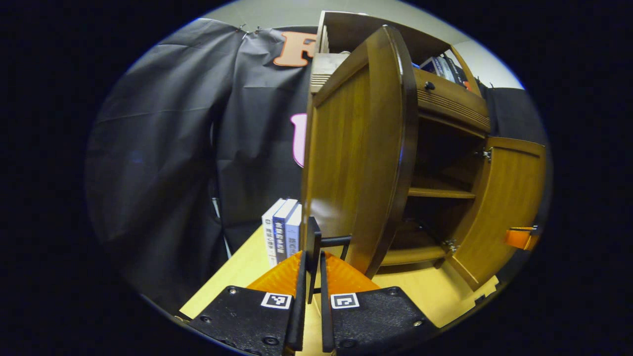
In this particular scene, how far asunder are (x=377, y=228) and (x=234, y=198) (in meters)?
0.624

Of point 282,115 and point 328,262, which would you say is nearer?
point 328,262

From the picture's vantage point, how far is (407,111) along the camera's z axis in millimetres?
79

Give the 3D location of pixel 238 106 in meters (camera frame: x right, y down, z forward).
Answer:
(-0.315, -0.337, 0.524)

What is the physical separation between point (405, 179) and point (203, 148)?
1.902ft

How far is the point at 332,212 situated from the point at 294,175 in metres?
0.465

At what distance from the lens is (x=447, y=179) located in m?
0.468

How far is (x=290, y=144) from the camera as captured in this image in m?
0.634

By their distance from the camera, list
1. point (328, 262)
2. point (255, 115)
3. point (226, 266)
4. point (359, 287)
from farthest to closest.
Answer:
point (255, 115), point (226, 266), point (328, 262), point (359, 287)

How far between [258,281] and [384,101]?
16.6 cm

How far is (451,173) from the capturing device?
44.1cm

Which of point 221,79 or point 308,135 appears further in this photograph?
point 221,79

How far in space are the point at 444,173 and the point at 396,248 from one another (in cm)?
38.8

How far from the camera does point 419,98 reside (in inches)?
10.11

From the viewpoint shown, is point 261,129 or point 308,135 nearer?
point 308,135

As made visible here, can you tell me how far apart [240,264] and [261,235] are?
0.672 ft

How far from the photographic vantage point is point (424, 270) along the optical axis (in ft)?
1.273

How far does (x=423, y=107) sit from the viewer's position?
10.26 inches

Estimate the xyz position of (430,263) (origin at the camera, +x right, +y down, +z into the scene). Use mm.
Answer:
(453, 379, 416)

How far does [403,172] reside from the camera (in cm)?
9.1

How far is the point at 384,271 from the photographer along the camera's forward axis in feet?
1.382

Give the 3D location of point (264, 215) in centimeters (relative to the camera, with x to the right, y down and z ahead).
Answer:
(-13.5, 11.1, 39.2)

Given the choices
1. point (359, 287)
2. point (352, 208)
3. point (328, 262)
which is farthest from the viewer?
point (352, 208)
